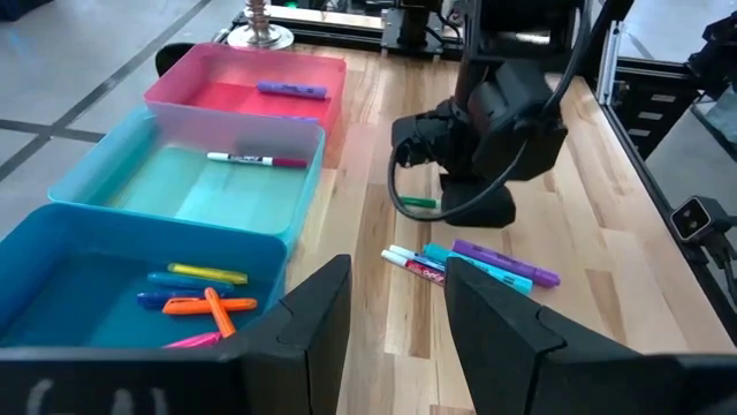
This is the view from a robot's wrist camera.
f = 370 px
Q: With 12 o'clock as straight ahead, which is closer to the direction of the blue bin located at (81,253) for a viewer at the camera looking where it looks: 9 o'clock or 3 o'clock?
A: 9 o'clock.
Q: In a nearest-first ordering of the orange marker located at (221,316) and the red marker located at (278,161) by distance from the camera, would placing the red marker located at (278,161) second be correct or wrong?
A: Correct.
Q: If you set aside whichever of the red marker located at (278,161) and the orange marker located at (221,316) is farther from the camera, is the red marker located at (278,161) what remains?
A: No.
